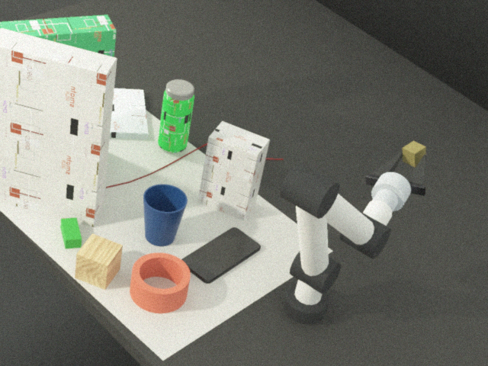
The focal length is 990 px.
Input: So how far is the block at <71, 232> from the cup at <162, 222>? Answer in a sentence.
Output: A string stretched from the block at <71, 232> to the cup at <162, 222> would measure 0.17 metres.
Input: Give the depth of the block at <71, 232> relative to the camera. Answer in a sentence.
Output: The block at <71, 232> has a depth from the camera of 1.78 metres.
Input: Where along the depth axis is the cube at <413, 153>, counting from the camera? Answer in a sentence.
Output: The cube at <413, 153> is at a depth of 1.86 metres.
